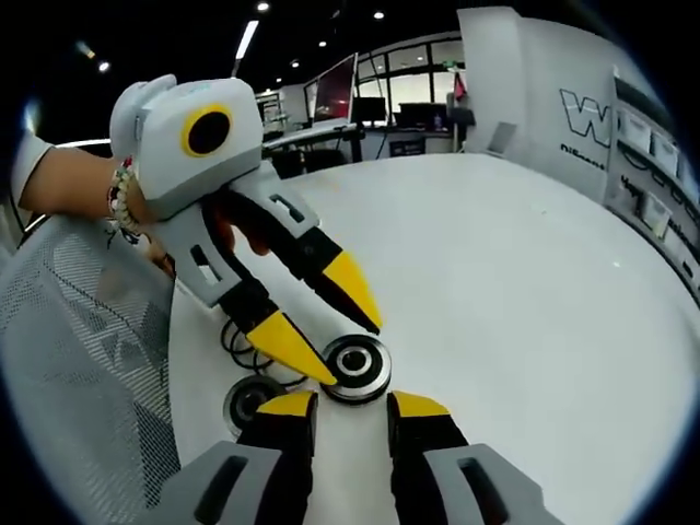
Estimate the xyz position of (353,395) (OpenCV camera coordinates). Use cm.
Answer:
(0.1, 6.2, 11.2)

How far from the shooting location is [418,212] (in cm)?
31.3

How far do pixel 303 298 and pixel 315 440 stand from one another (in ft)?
0.39

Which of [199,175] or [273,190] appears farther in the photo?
[273,190]

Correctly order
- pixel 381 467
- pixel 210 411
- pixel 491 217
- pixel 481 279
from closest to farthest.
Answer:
pixel 381 467 → pixel 210 411 → pixel 481 279 → pixel 491 217

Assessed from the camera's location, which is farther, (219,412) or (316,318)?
(316,318)

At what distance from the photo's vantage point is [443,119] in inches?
71.24

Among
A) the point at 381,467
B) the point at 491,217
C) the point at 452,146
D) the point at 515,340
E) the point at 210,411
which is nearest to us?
the point at 381,467

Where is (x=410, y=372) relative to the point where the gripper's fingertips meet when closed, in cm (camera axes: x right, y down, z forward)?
(3.3, -0.2, 1.0)

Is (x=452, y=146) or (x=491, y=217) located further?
(x=452, y=146)

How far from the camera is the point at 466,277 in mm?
201

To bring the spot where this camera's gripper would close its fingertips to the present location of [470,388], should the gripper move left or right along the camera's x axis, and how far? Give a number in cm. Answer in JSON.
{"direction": "right", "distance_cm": 7.0}

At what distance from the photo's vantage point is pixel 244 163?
0.11 m

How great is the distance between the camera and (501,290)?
0.18 metres

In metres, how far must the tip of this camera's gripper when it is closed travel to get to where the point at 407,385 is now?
0.03

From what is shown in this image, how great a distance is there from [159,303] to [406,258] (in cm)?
29.5

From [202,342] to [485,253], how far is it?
29.5 cm

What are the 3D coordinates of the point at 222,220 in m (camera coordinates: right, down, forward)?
(-0.092, -0.041, 0.142)

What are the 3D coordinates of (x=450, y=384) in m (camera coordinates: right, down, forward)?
(0.061, 0.066, 0.125)

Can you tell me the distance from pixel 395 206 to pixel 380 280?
6.97 inches

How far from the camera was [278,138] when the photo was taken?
2.083ft

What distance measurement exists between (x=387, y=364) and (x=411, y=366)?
2.5 centimetres

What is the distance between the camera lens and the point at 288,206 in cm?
13.3

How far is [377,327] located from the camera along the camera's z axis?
130mm

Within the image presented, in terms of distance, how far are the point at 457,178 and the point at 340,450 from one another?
54.5cm

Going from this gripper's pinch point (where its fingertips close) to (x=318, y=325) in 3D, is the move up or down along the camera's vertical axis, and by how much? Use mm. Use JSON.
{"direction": "up", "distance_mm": 27}

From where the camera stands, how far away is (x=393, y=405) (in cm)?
9.4
